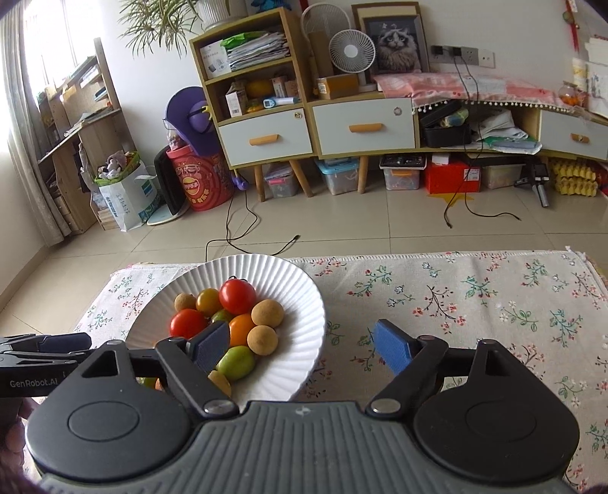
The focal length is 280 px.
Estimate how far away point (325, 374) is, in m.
0.22
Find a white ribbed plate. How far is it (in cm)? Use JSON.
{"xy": [277, 378], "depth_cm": 19.8}
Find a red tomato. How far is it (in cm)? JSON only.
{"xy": [237, 295], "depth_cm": 25.5}
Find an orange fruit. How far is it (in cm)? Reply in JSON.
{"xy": [241, 325], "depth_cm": 24.0}
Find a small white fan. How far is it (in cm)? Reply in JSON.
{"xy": [351, 47], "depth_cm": 81.2}
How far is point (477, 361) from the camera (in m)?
0.07
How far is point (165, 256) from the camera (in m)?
1.09
